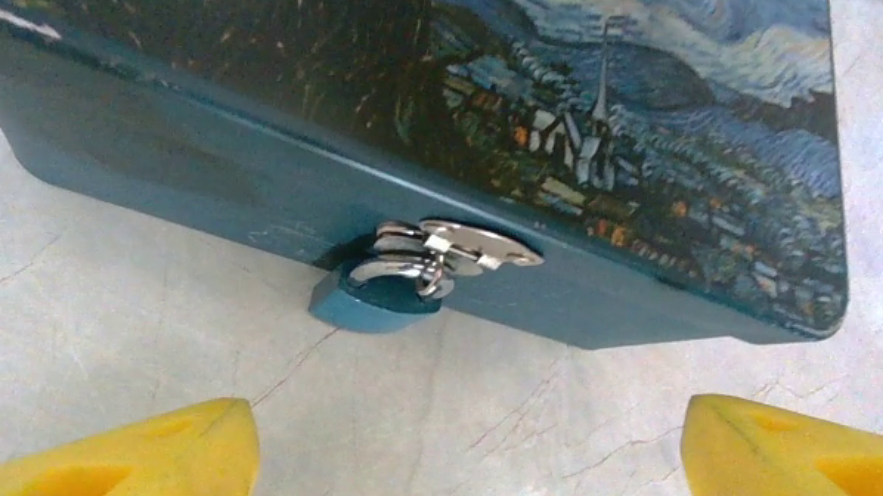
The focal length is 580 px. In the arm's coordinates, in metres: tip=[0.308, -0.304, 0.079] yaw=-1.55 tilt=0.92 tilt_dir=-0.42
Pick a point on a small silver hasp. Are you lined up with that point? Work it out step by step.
Small silver hasp: pixel (470, 245)
Where the gripper would land if it went straight down: (350, 426)
Gap right in the picture: about -0.002 m
Gap up in the picture: about 0.029 m
Picture right, in the arm's axes = (cos(yaw), sin(yaw)) = (cos(-1.55), sin(-1.55)) = (0.021, -1.000)
Picture up, in the arm's axes = (-sin(yaw), cos(yaw)) = (1.000, 0.021)
Move = gap right * picture right + gap up * picture up = -0.002 * (0.021, -1.000) + 0.029 * (1.000, 0.021) = (0.029, 0.003) m
Goal = tip + move = (0.308, -0.304) + (0.029, 0.003) = (0.337, -0.301) m
Distance to move = sqrt(0.029^2 + 0.003^2) = 0.029 m
Lined up (within 0.02 m)? 0.029 >= 0.02, so no
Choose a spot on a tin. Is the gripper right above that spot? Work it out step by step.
Tin: pixel (445, 74)
Where the gripper would land if it went straight down: (350, 426)
Gap right in the picture: about -0.014 m, after correcting for the viewing angle (in raw pixels, the point is right of the landing spot)
Gap up in the picture: about 0.051 m
Picture right, in the arm's axes = (cos(yaw), sin(yaw)) = (cos(-1.55), sin(-1.55)) = (0.021, -1.000)
Picture up, in the arm's axes = (-sin(yaw), cos(yaw)) = (1.000, 0.021)
Move = gap right * picture right + gap up * picture up = -0.014 * (0.021, -1.000) + 0.051 * (1.000, 0.021) = (0.051, 0.015) m
Goal = tip + move = (0.308, -0.304) + (0.051, 0.015) = (0.359, -0.289) m
Distance to move = sqrt(0.051^2 + 0.015^2) = 0.053 m
Lined up (within 0.02 m)? 0.053 >= 0.02, so no
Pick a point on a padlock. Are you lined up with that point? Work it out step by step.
Padlock: pixel (371, 300)
Where the gripper would land if it went straight down: (350, 426)
Gap right in the picture: about -0.006 m, after correcting for the viewing angle (in raw pixels, the point is right of the landing spot)
Gap up in the picture: about 0.025 m
Picture right, in the arm's axes = (cos(yaw), sin(yaw)) = (cos(-1.55), sin(-1.55)) = (0.021, -1.000)
Picture up, in the arm's axes = (-sin(yaw), cos(yaw)) = (1.000, 0.021)
Move = gap right * picture right + gap up * picture up = -0.006 * (0.021, -1.000) + 0.025 * (1.000, 0.021) = (0.025, 0.007) m
Goal = tip + move = (0.308, -0.304) + (0.025, 0.007) = (0.333, -0.297) m
Distance to move = sqrt(0.025^2 + 0.007^2) = 0.026 m
Lined up (within 0.02 m)? 0.026 >= 0.02, so no
